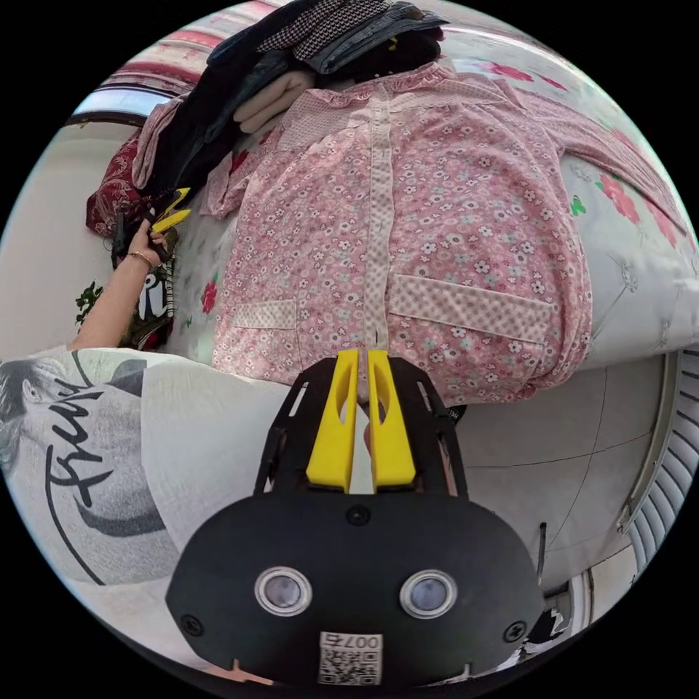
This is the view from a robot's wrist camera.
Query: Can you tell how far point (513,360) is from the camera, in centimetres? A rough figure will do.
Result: It's roughly 15 cm from the lens.
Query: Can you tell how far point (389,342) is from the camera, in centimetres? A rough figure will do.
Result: It's roughly 20 cm from the lens.
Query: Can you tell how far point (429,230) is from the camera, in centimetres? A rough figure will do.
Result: It's roughly 16 cm from the lens.
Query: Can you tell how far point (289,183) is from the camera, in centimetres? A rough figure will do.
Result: It's roughly 23 cm from the lens.
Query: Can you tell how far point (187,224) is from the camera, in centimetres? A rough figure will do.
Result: It's roughly 48 cm from the lens.
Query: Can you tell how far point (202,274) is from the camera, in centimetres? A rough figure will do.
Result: It's roughly 39 cm from the lens.
